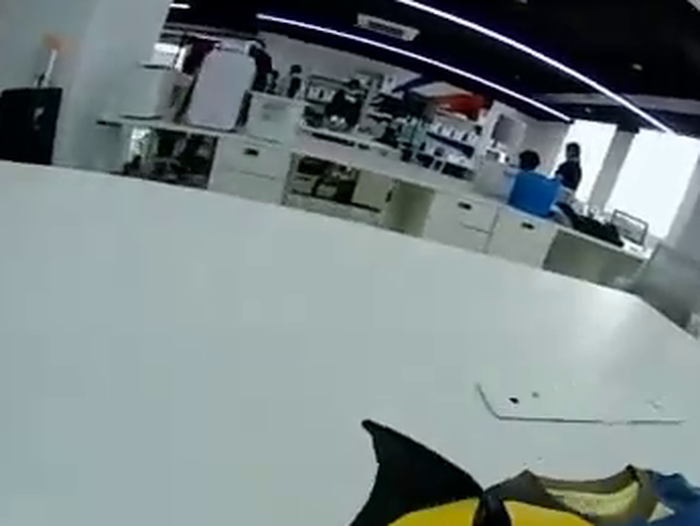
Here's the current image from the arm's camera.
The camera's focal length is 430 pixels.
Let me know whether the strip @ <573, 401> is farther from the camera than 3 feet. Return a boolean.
false
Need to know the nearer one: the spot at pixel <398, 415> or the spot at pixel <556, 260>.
the spot at pixel <398, 415>
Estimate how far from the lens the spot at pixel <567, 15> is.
11 feet
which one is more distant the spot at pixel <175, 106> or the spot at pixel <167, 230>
the spot at pixel <175, 106>
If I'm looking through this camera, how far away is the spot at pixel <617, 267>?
8 feet
